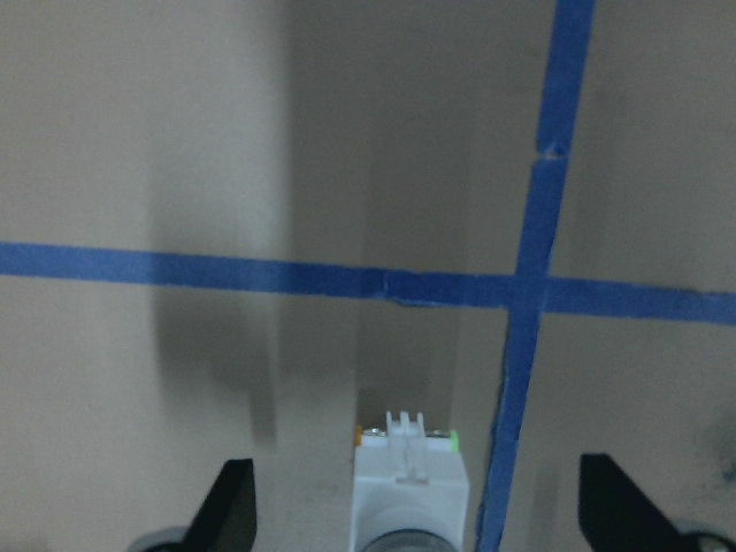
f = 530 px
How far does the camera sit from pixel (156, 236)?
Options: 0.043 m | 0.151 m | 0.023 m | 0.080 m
0.151 m
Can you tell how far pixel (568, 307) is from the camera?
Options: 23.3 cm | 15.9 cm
15.9 cm
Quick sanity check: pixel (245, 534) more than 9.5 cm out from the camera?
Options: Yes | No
Yes
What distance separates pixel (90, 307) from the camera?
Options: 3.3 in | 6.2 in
6.2 in
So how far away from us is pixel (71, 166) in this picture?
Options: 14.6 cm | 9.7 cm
14.6 cm
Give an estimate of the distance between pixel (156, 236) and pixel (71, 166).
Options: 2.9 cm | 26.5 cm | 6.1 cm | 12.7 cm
2.9 cm
